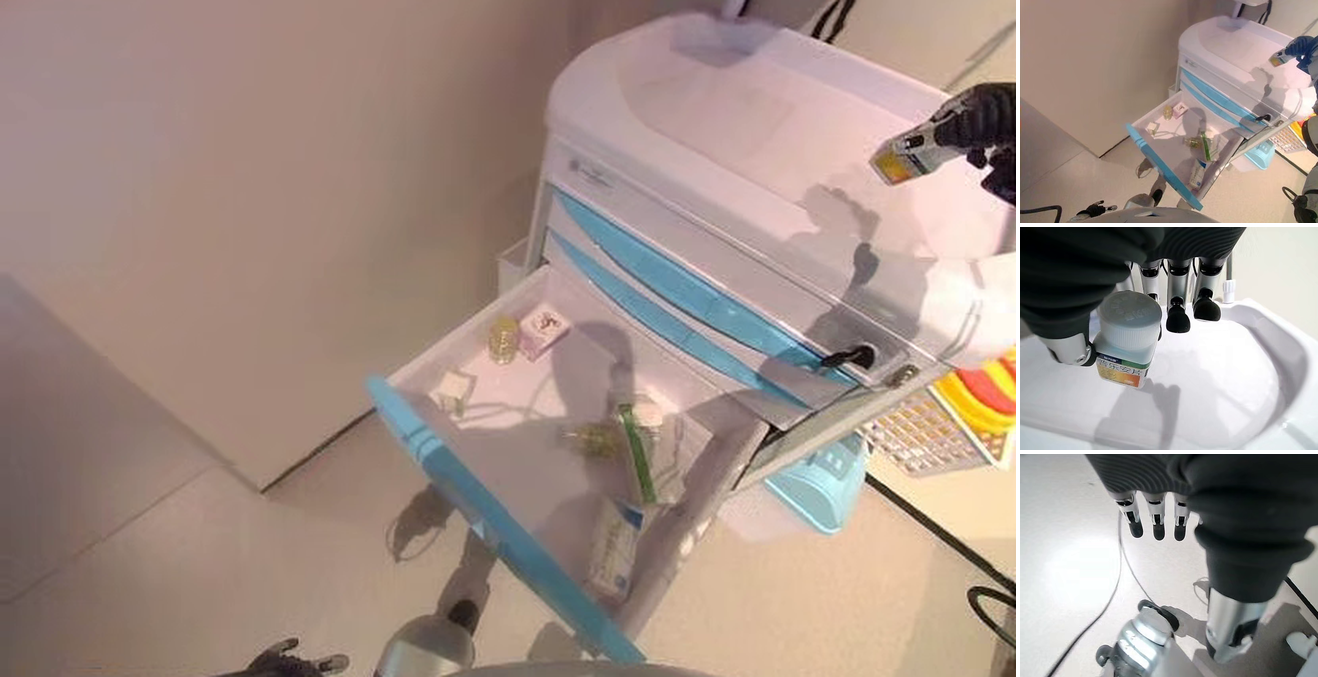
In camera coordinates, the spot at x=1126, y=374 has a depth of 11.1 cm.
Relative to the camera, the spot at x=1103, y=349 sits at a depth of 9.7 cm.
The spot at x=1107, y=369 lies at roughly 11.0 cm from the camera.
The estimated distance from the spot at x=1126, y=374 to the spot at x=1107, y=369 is 1.4 cm.
